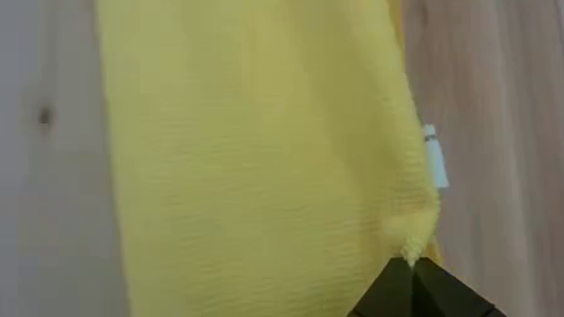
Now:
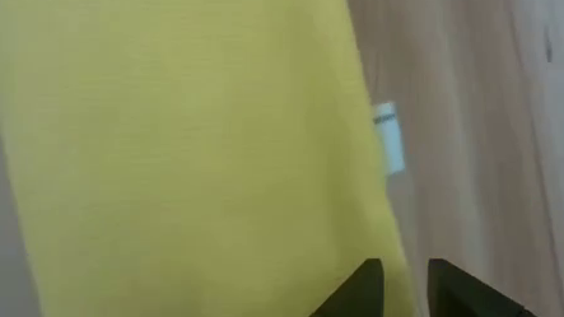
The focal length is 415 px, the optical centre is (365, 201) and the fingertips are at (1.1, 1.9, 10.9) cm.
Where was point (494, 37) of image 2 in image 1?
[550, 85]
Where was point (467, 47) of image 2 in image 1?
[524, 94]
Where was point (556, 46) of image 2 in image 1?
out of view
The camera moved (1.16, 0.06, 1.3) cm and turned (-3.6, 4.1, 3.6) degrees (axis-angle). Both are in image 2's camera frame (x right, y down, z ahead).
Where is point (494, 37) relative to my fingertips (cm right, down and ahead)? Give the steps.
In image 1: (550, 85)
Lens distortion: small, but the parallax is too slight for a reliable depth
Depth by eye ≈ 16.8 cm
Right of the camera = (x - centre x) × depth / focal length = (494 - 365) × 16.8 / 415 = 5.2 cm
Down from the camera = (y - centre y) × depth / focal length = (37 - 201) × 16.8 / 415 = -6.6 cm
Offset = (right, down, depth) - fingertips = (5.2, -6.6, 16.8) - (1.1, 1.9, 10.9) = (4.1, -8.5, 5.9) cm
Between the fingers? no
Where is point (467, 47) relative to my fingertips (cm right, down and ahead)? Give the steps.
In image 1: (524, 94)
Lens distortion: small
Corrected for the turn = (524, 94) rotated by (3.6, -4.1, -3.6) degrees = (486, 60)
Shift in x = 486 - 467 = 19 px
Pixels from centre = 486 - 365 = 121 px
Depth = (focal length × move right - pixels from centre × move ahead) / shift = (415 × 1.16 - 121 × 1.3) / 19 = (481.4 - 157.3) / 19 = 324.1 / 19 = 17.1 cm
Right of the camera = (x - centre x) × depth / focal length = (467 - 365) × 17.1 / 415 = 4.2 cm
Down from the camera = (y - centre y) × depth / focal length = (47 - 201) × 17.1 / 415 = -6.3 cm
Offset = (right, down, depth) - fingertips = (4.2, -6.3, 17.1) - (1.1, 1.9, 10.9) = (3.1, -8.2, 6.2) cm
Between the fingers? no
